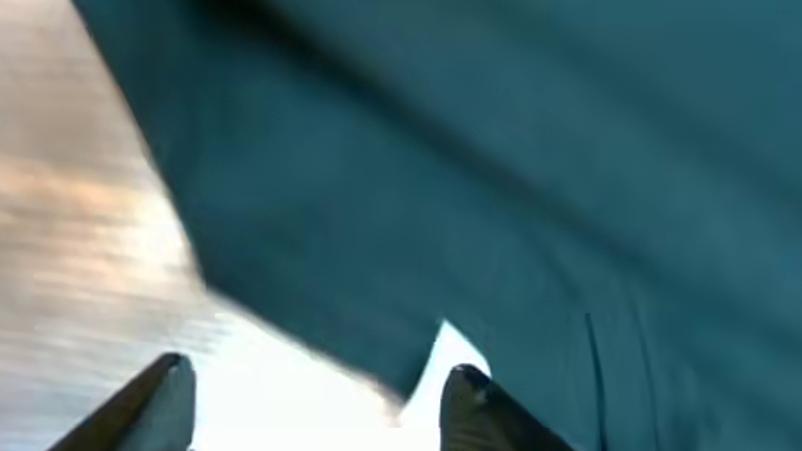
Question: How far sideways must you move the gripper to be aligned with the dark cloth at pixel x=505, y=72? I need it in m.
Answer: 0.066 right

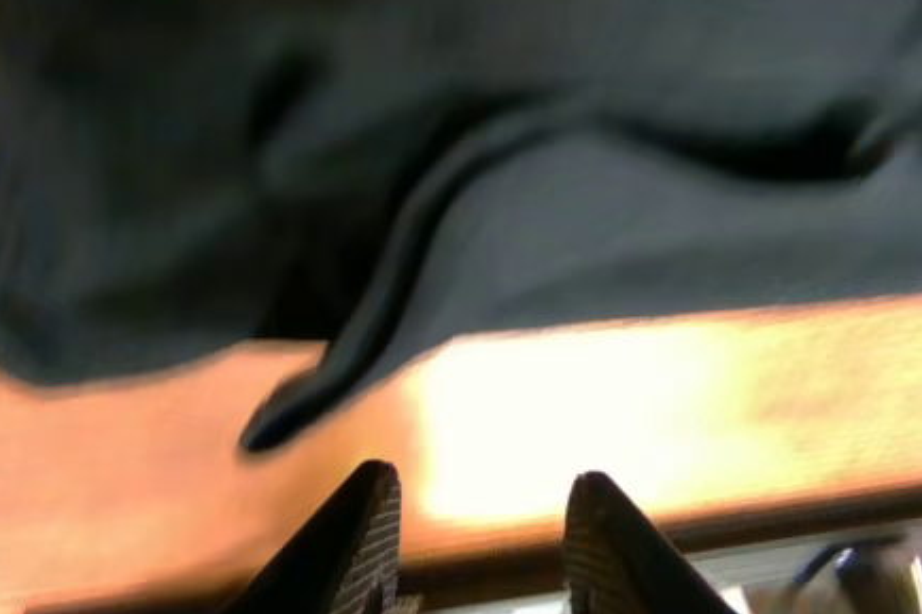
Question: How far sideways must you move the gripper to be aligned with the dark cloth at pixel x=389, y=111? I need it in m.
Answer: 0.021 left

